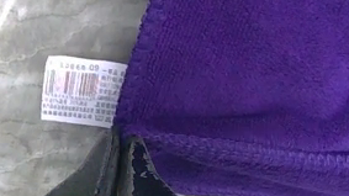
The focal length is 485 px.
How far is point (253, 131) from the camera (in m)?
0.169
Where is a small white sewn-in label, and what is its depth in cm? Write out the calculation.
Pixel: (82, 92)
Edge pixels: (42, 86), (119, 95)
Span in the image = sqrt((119 - 42)^2 + (95 - 86)^2) = 78 px
Physical span: about 2.4 cm
Distance from the camera = focal length * physical span / span in the image = 485 * 2.4 / 78 = 14.9 cm
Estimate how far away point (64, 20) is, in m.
0.140
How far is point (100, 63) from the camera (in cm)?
14.9
